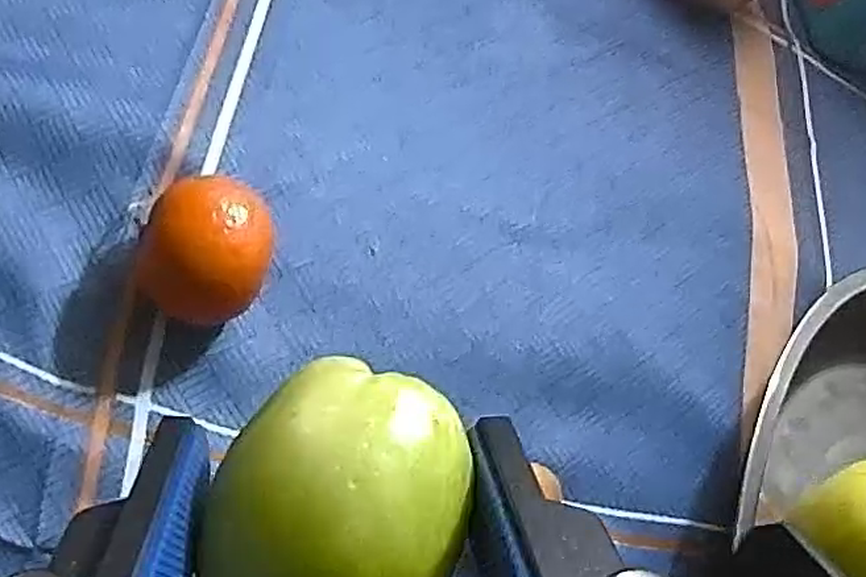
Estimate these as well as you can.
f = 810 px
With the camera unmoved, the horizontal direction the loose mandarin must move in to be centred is right.
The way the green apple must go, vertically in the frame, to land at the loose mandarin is up.
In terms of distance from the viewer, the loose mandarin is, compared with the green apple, farther.
